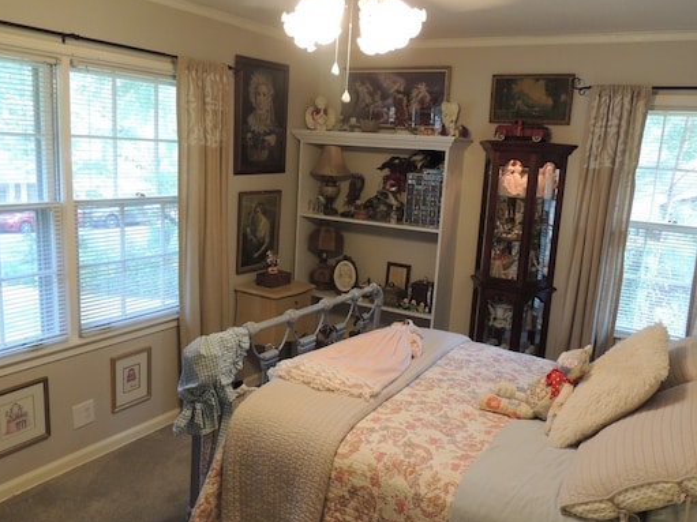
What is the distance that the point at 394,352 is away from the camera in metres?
2.55

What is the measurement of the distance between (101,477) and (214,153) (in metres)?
1.89

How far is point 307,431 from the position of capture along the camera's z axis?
1.92 m

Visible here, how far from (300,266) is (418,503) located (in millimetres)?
2851

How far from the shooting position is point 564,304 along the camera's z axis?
3697 millimetres

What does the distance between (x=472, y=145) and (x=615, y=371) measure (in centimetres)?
228

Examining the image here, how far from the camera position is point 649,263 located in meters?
3.57

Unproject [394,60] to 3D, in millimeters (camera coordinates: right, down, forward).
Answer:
(326, -1408, 4153)

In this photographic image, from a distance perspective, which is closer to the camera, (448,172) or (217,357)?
(217,357)

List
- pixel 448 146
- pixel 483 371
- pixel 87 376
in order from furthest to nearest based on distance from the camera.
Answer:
pixel 448 146
pixel 87 376
pixel 483 371

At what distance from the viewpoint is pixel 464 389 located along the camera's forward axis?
236cm

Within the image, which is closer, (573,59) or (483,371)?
(483,371)

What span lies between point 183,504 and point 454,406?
1.46 m

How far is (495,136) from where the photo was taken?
3.79 metres

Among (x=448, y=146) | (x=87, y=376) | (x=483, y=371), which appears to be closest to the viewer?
(x=483, y=371)

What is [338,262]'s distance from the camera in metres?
4.42

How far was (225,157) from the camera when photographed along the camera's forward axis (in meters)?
3.59

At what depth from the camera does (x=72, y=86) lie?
284 centimetres

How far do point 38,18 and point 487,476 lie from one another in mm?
2657

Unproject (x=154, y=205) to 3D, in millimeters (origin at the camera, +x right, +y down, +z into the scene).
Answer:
(-1102, -316, 3334)

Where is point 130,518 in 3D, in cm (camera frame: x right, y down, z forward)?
(-100, 118, 264)

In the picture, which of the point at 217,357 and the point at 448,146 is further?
the point at 448,146

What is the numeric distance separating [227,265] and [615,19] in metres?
2.61
